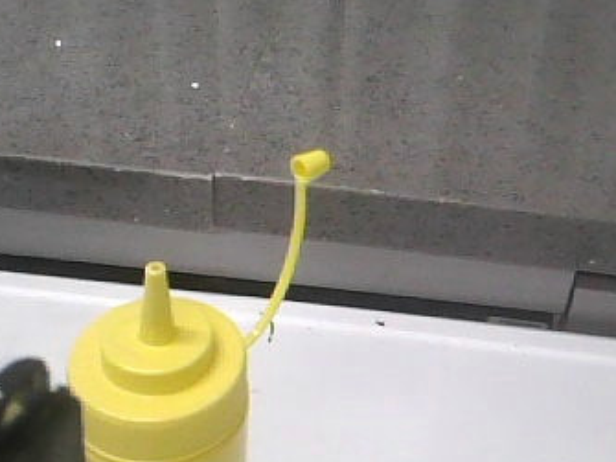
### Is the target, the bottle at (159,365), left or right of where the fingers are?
left

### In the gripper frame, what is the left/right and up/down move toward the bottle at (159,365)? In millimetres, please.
left by 61 mm, down by 91 mm

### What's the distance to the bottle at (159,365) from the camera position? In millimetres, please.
292 mm

